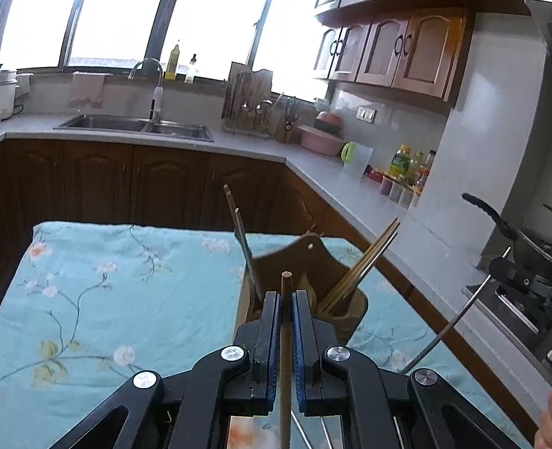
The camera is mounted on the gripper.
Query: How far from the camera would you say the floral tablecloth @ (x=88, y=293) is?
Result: 36.8cm
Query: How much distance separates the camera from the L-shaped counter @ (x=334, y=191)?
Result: 101.2cm
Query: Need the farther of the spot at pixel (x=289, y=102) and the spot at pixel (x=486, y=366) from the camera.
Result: the spot at pixel (x=289, y=102)
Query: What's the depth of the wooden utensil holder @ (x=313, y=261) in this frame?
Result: 34.8cm
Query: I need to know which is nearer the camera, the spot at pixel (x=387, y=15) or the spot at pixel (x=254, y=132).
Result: the spot at pixel (x=387, y=15)
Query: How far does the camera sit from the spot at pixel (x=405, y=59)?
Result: 93.8cm
